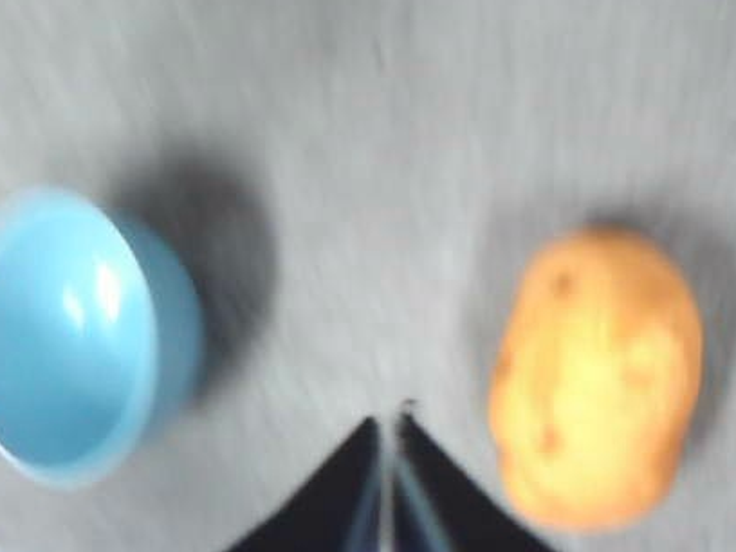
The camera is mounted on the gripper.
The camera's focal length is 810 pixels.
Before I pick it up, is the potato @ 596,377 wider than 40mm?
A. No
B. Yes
B. Yes
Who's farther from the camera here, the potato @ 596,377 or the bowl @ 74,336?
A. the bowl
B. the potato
A. the bowl
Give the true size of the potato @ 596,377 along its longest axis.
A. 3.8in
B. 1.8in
A. 3.8in
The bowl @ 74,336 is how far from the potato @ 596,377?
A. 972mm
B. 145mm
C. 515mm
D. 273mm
D. 273mm
